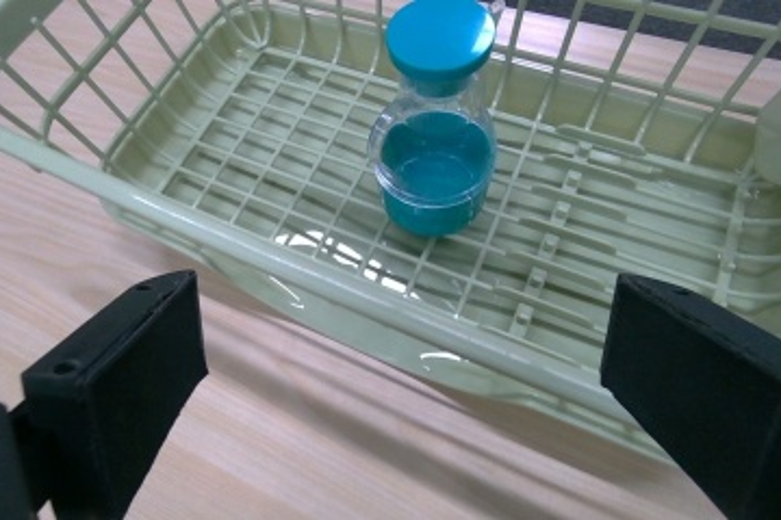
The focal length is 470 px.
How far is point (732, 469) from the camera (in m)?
0.07
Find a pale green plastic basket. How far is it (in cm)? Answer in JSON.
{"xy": [196, 111], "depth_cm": 34.4}
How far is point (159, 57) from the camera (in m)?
0.41
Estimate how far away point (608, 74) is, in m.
0.27
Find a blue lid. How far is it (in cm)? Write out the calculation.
Location: (439, 29)
Opposite edges: (387, 41), (493, 41)
Size in the image = 493 - 387 = 106 px
Real size ≈ 4.0 cm
Distance = focal length · real size / size in the image = 470 · 4.0 / 106 = 17.7 cm
